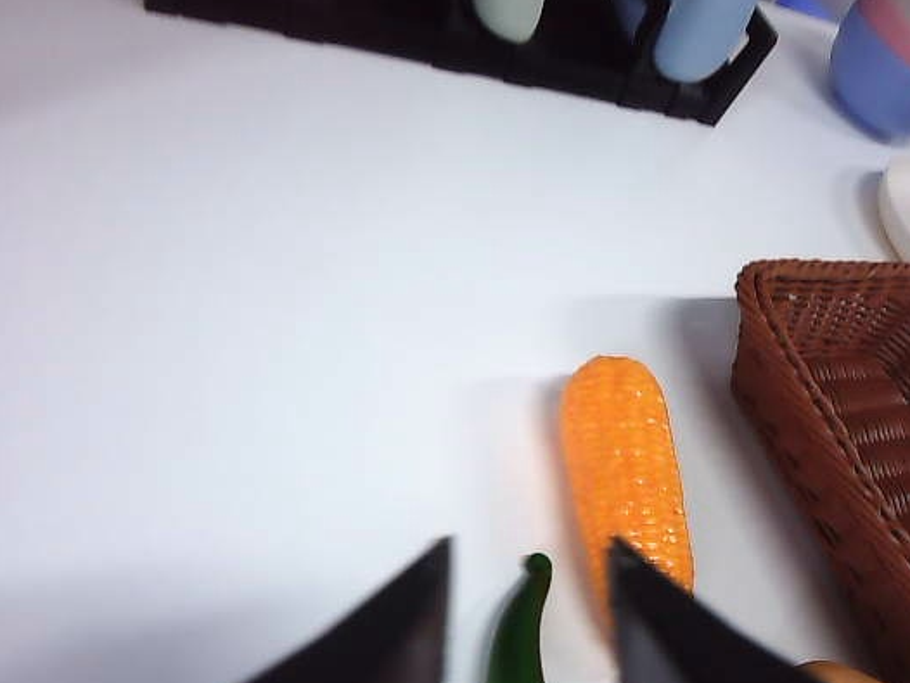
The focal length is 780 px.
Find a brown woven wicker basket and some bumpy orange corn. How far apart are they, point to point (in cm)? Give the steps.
Brown woven wicker basket: pixel (907, 434), depth ≈ 45.5 cm
Bumpy orange corn: pixel (618, 446), depth ≈ 32.6 cm
Gap in the image plane ≈ 18.1 cm
Depth gap = 45.5 − 32.6 = 12.9 cm
Distance = √(gap in the image plane² + depth gap²) = √(18.1² + 12.9²) = 22.2 cm
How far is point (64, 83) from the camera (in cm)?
36.8
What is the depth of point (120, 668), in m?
0.250
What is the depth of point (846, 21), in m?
0.701
